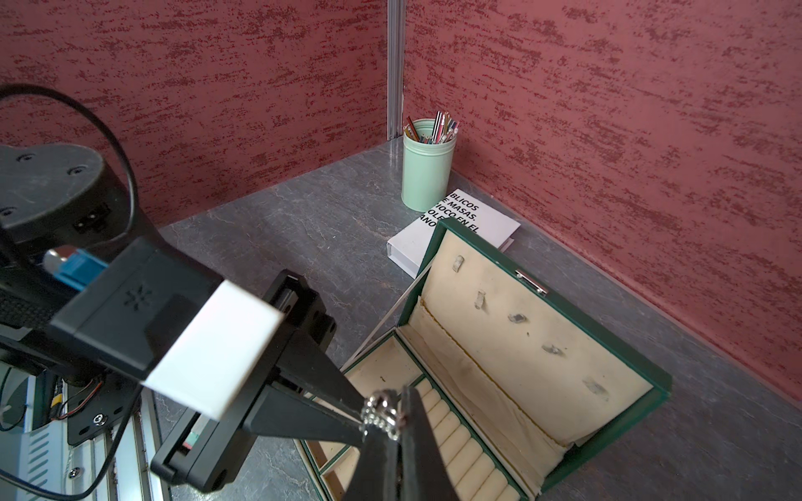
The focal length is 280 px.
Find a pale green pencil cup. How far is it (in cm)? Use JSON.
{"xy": [427, 159], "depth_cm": 54.9}
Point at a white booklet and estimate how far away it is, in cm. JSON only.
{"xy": [491, 225], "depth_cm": 55.4}
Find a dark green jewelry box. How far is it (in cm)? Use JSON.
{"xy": [544, 387], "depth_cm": 28.5}
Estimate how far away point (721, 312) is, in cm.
44.7
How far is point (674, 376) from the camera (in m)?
0.417
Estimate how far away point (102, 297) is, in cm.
7.0
